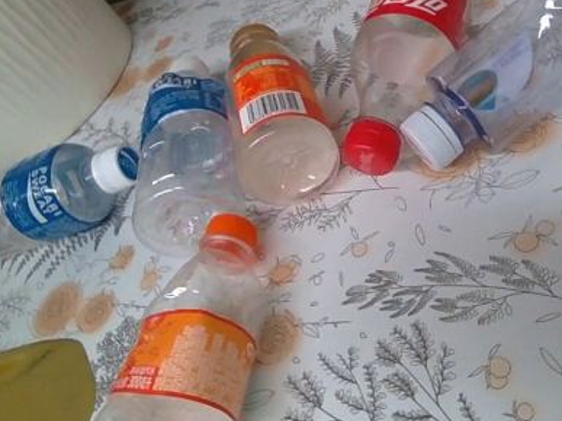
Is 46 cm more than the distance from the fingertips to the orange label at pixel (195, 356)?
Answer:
yes
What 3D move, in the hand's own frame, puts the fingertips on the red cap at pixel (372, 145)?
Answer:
right: 0.4 cm, down: 5.3 cm and forward: 19.8 cm
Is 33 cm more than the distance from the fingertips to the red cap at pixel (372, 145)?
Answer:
yes
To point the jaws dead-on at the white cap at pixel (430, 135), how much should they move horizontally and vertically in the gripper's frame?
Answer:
right: 3.3 cm and down: 4.4 cm
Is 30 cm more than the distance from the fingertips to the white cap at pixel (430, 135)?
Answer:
yes
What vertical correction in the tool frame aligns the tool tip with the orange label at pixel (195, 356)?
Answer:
down: 12.1 cm
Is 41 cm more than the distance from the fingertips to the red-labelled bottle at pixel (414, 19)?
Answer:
yes
